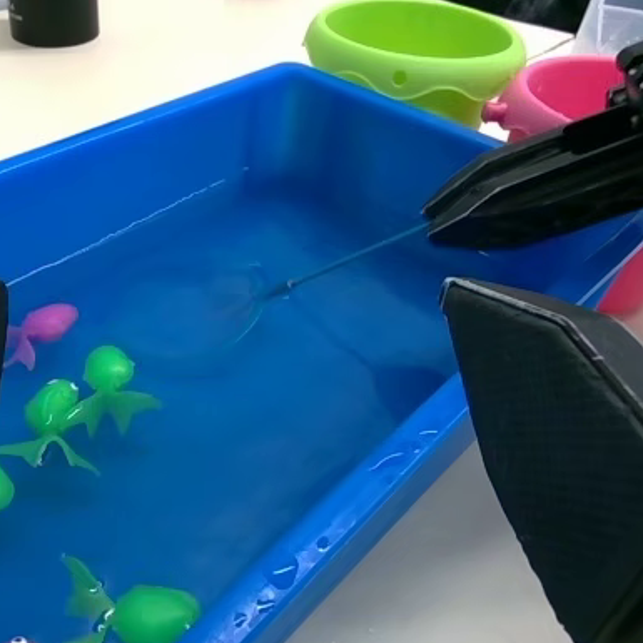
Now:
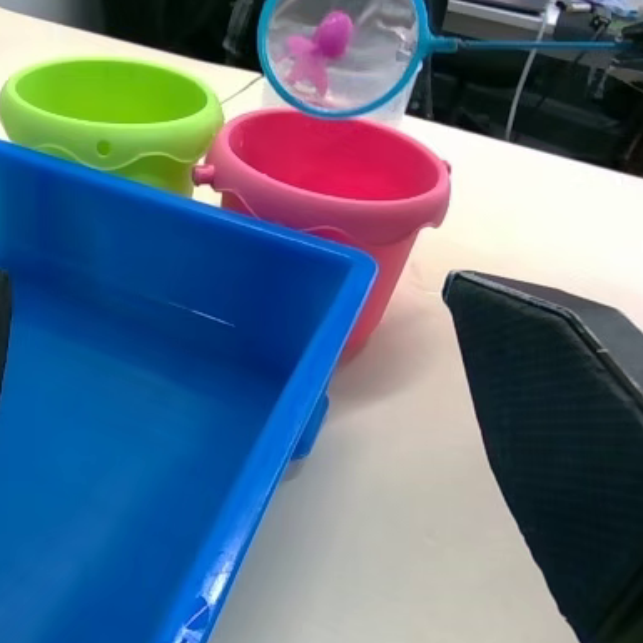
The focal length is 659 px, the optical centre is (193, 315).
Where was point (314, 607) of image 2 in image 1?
hidden
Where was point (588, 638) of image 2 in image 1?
on the gripper
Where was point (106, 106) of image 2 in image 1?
[404, 45]
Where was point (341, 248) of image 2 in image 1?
hidden
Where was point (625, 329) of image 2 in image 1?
on the gripper
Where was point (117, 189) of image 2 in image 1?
[406, 117]
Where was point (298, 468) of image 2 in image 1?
hidden
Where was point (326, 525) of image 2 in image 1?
hidden
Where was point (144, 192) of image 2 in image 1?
[432, 122]
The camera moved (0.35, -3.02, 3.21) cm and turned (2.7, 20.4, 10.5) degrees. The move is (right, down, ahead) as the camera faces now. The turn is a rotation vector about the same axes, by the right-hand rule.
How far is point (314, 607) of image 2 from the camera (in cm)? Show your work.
Match in image 1: hidden, so can't triangulate
Depth ≈ 22.3 cm
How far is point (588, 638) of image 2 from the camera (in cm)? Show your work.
Match in image 1: it moves with the camera, so can't triangulate
Depth ≈ 6.8 cm
